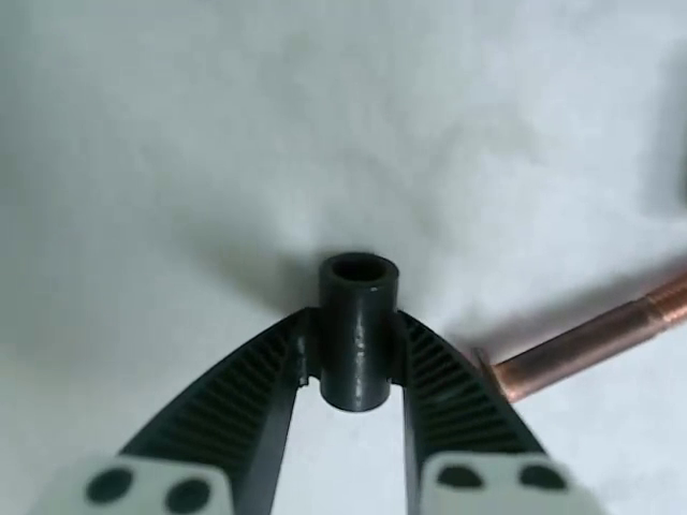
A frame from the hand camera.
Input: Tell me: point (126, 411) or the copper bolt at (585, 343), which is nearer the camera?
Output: The copper bolt at (585, 343) is nearer.
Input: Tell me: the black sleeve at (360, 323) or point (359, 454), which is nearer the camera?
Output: The black sleeve at (360, 323) is nearer.
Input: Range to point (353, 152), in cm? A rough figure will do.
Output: It's 10 cm away.
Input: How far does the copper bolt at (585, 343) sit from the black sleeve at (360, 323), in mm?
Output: 50 mm
